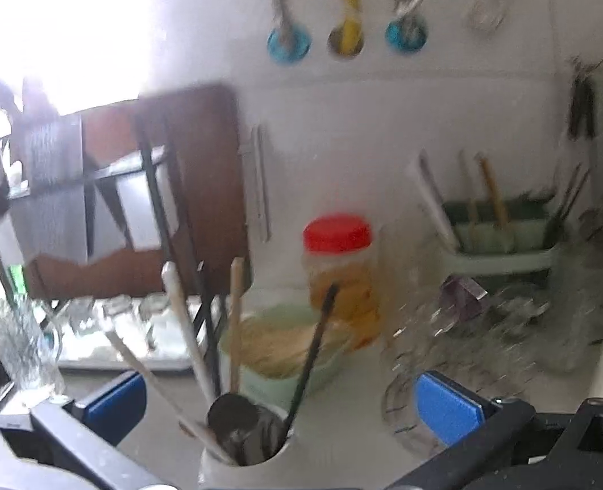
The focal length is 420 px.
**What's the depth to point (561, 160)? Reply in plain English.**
Point (561, 160) sits about 50.9 centimetres away.

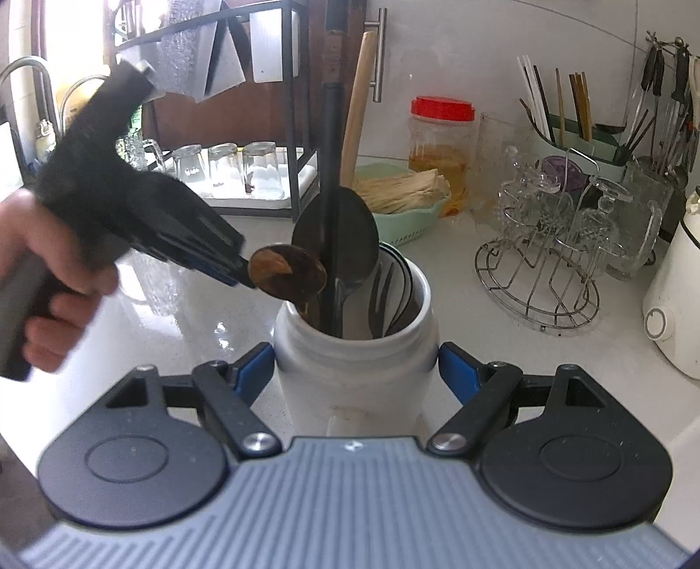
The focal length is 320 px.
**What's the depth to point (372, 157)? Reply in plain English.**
Point (372, 157) sits about 54.4 centimetres away.

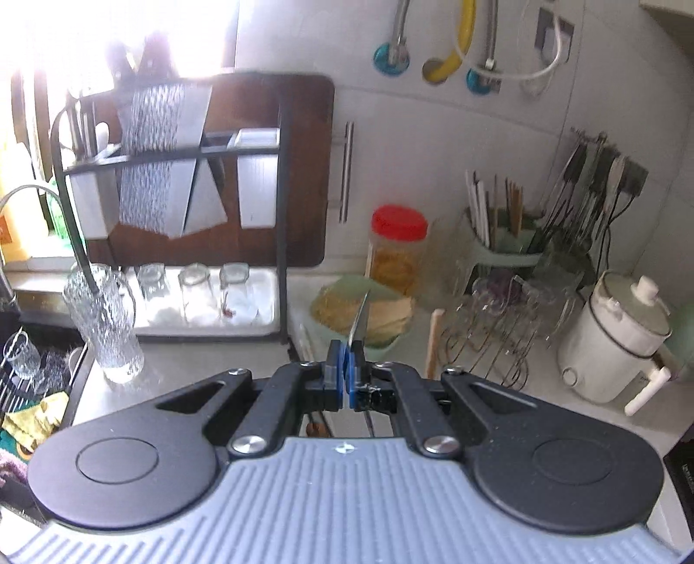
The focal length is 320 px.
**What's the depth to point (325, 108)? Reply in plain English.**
Point (325, 108) sits about 43.9 centimetres away.

